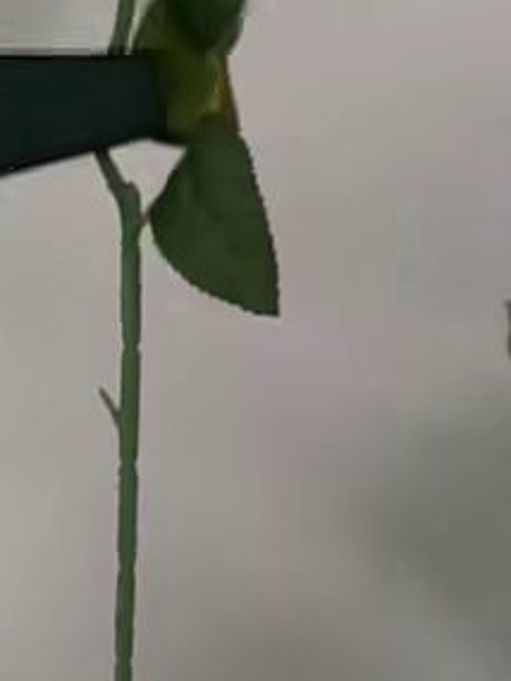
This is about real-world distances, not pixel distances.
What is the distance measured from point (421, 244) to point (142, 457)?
0.170 m

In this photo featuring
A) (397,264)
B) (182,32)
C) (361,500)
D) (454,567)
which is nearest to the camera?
(182,32)

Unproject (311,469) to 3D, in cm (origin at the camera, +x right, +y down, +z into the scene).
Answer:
(2.5, 5.9, 42.5)

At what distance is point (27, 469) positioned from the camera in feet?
1.662

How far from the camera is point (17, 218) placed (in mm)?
604

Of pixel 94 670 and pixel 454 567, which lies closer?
pixel 454 567

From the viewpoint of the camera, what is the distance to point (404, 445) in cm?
40.9

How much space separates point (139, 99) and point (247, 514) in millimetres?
245

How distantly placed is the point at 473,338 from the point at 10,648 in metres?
0.273

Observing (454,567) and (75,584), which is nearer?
(454,567)

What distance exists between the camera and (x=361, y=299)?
45.3 cm

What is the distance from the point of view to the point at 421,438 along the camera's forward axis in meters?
0.407

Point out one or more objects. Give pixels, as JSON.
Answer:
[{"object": "stem", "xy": [130, 455]}]

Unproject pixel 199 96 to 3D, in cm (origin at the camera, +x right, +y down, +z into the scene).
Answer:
(-1.4, -5.8, 23.6)

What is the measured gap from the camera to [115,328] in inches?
20.50

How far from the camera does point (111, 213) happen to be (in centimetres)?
56.2

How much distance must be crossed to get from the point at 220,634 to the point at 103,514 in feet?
0.316

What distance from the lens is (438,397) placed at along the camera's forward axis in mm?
412
